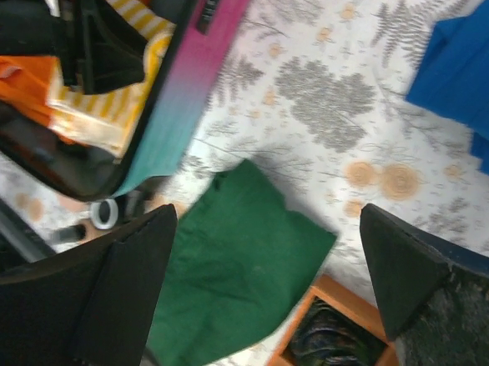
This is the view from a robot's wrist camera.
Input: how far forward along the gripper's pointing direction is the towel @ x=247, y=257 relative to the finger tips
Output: roughly 0.083 m
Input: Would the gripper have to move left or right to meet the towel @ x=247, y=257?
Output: left
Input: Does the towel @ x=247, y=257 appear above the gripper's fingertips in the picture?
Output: no
